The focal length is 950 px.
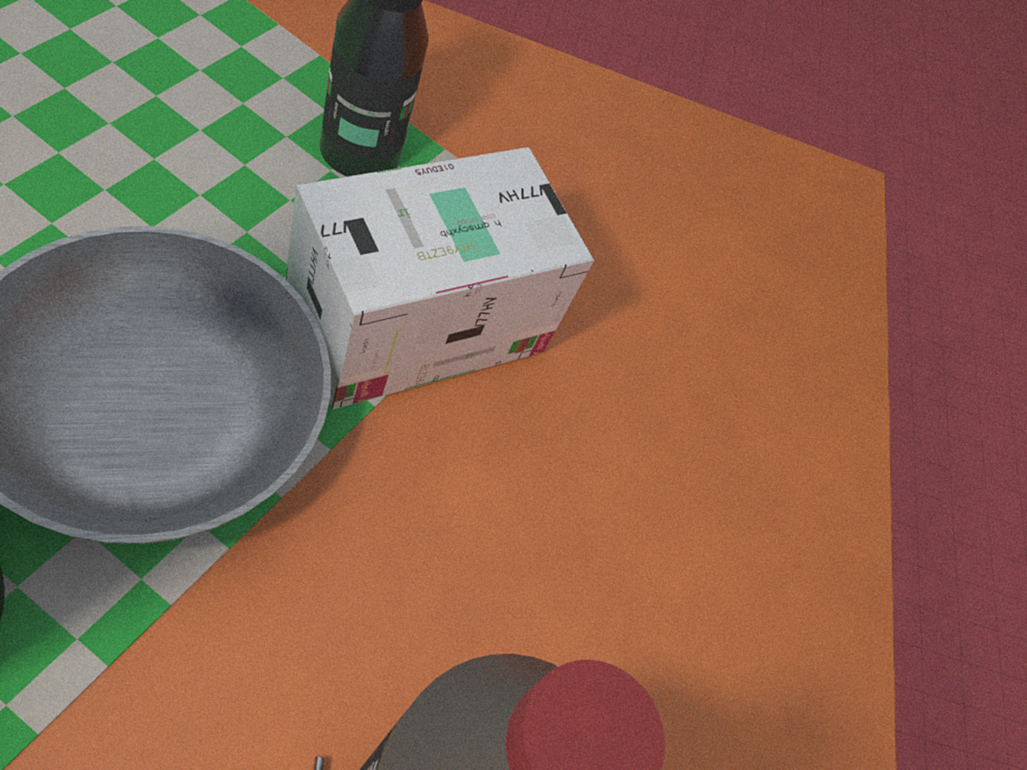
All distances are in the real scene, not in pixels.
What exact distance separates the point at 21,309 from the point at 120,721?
0.172m

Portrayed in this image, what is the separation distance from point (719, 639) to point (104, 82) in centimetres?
41.2

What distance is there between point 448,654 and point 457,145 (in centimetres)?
28.7

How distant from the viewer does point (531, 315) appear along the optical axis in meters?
0.438

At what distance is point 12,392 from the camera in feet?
1.267

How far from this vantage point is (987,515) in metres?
1.372

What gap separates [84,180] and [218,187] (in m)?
0.062

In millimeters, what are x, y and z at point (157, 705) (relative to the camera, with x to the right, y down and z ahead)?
(-132, 119, 354)

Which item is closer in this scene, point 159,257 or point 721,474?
point 159,257

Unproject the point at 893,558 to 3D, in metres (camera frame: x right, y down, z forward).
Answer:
(0.514, 0.234, 1.290)

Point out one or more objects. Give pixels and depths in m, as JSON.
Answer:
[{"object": "box", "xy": [433, 269], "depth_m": 0.390}]

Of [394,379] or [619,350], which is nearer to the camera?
[394,379]

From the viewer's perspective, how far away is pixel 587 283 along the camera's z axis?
20.25 inches

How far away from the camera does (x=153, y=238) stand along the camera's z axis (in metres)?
0.416

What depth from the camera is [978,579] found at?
4.299 ft

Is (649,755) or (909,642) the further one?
(909,642)

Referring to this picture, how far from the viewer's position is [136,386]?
0.409 metres

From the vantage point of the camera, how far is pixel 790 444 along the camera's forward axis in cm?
49.6
